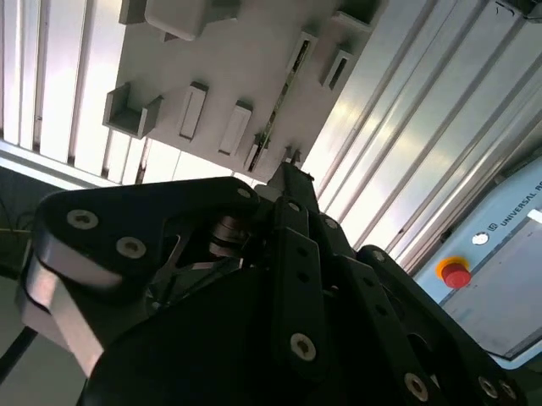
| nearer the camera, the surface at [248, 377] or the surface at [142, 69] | surface at [248, 377] |
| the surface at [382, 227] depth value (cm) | 41.3 |
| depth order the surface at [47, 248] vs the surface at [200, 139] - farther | surface at [200, 139] |
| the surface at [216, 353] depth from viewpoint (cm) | 6.4 |
